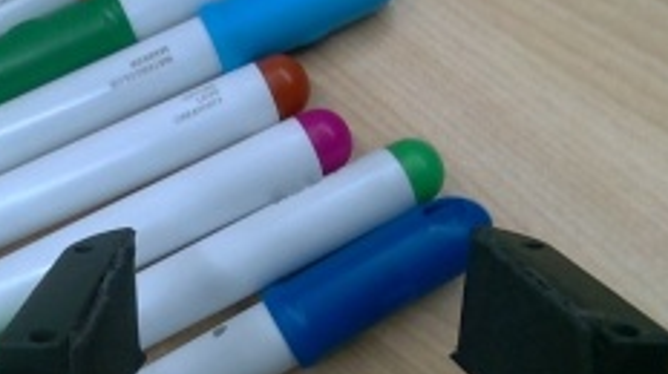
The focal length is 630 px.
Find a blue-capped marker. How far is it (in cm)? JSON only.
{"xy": [280, 15], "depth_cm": 13.8}
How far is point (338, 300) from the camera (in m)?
0.120
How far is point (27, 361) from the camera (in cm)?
6.5
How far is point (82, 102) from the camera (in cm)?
13.6
